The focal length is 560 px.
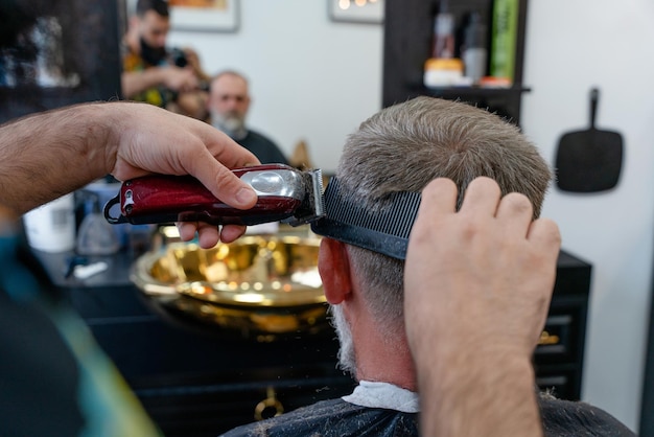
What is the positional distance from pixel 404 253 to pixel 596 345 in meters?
2.10

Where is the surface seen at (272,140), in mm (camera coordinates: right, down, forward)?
(-207, -294, 2105)

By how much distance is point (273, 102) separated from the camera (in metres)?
2.09

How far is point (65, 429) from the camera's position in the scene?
56cm

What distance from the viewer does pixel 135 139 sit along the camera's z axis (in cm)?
104

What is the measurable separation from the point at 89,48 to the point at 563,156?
1.98m

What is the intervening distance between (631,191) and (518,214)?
7.06 feet

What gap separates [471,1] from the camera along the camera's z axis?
2217 millimetres

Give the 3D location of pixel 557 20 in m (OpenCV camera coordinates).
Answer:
(0.95, -0.82, 2.30)

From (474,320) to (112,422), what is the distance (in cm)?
44

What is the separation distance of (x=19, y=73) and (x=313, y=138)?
3.62ft

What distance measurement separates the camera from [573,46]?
2326 millimetres

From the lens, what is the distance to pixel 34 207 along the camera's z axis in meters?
1.04

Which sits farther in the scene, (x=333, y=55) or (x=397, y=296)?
(x=333, y=55)

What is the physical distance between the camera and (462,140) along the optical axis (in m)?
0.91

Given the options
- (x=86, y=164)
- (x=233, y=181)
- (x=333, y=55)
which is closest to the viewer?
(x=233, y=181)

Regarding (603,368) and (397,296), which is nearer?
(397,296)

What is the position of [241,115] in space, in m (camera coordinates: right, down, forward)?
(-0.31, -0.38, 2.06)

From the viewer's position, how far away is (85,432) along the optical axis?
1.94 feet

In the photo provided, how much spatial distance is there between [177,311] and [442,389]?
127 cm

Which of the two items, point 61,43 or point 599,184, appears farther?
point 599,184

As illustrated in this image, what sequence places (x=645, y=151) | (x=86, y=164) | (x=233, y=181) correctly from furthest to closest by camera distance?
(x=645, y=151), (x=86, y=164), (x=233, y=181)

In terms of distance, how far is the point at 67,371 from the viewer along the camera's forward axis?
0.59m
